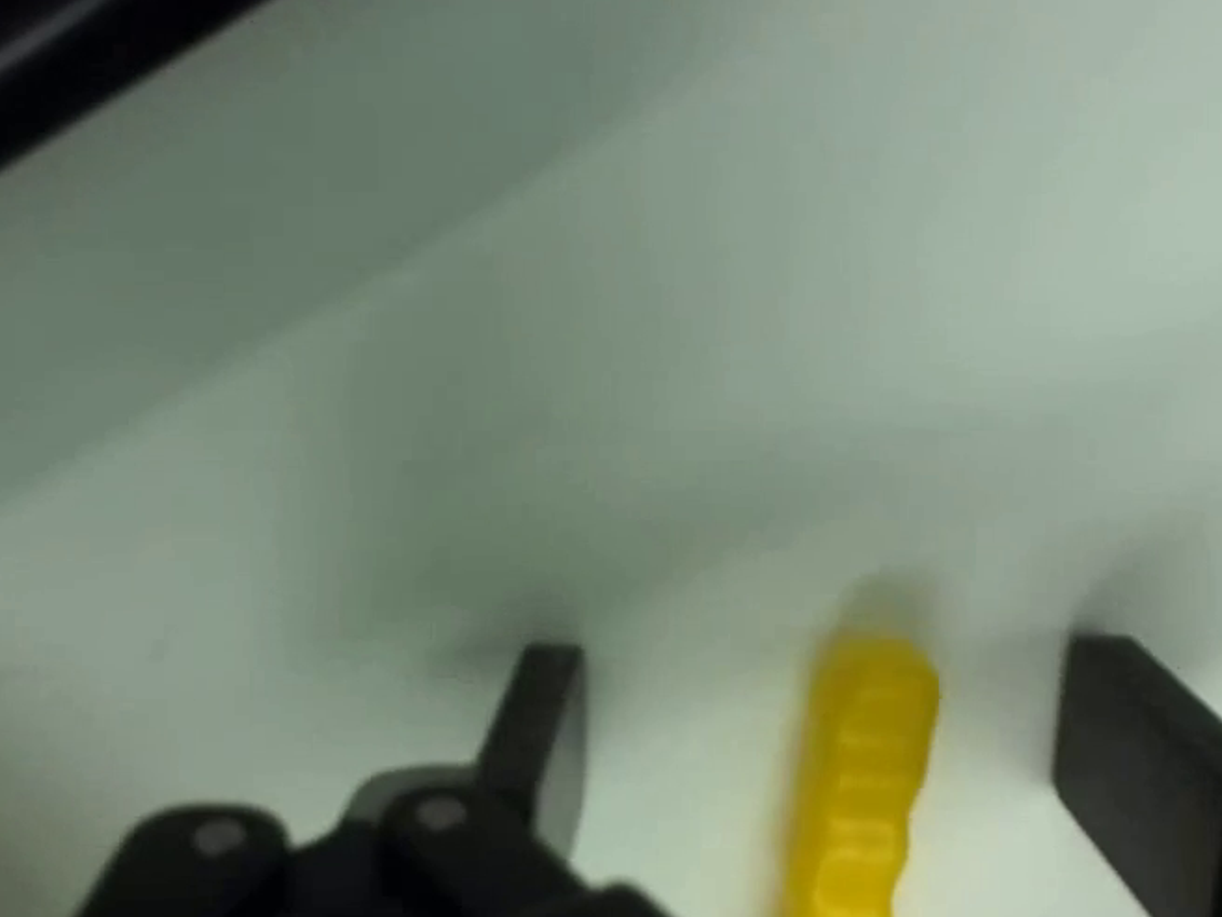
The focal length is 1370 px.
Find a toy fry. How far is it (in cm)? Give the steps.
Position in the image: (859, 815)
Opposite edges: (789, 815), (909, 837)
Apparent size = √((909 − 789)² + (837 − 815)²) = 122 px
True size ≈ 1.4 cm
Distance from the camera = focal length × true size ÷ apparent size = 1370 × 1.4 ÷ 122 = 15.7 cm
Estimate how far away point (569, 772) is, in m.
0.15
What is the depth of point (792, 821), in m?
0.17
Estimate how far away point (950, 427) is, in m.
0.16
